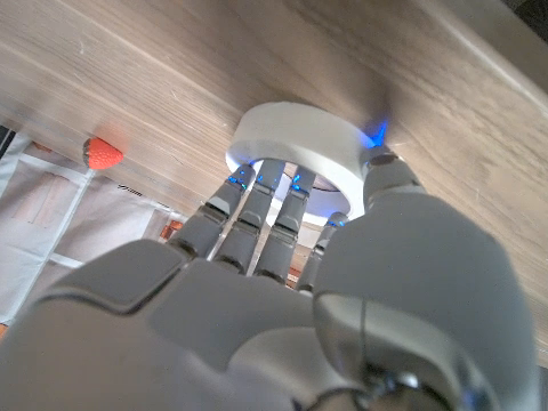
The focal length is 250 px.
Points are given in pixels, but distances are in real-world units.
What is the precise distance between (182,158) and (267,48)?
0.375ft

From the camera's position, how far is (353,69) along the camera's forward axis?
3.05 inches

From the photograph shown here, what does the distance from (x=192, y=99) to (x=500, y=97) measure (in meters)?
0.11

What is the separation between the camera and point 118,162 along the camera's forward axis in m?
0.25

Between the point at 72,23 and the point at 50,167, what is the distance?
45.3 centimetres

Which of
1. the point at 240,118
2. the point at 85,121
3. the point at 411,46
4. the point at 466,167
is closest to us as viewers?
the point at 411,46

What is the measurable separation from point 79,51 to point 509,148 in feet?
0.60

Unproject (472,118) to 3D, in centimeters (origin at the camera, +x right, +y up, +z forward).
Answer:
(5.9, 2.4, 7.6)

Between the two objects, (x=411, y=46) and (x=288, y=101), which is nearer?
(x=411, y=46)

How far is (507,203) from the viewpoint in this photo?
99 millimetres

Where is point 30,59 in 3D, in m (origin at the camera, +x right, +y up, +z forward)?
(-0.142, 0.078, 0.154)

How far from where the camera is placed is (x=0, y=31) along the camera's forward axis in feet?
0.47

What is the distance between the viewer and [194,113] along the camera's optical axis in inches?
5.07

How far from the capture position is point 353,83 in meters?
0.08

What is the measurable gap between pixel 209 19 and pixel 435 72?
0.228 ft

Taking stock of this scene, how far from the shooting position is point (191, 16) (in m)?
0.09

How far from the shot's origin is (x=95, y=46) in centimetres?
11.7

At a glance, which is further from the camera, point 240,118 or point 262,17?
point 240,118

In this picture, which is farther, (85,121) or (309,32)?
(85,121)

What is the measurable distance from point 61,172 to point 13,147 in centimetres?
8.4

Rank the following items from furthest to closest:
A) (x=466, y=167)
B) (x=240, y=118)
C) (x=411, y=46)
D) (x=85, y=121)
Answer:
1. (x=85, y=121)
2. (x=240, y=118)
3. (x=466, y=167)
4. (x=411, y=46)

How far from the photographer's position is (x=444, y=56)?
0.07 m

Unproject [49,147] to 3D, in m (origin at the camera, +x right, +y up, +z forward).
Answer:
(-0.273, 0.064, 0.317)
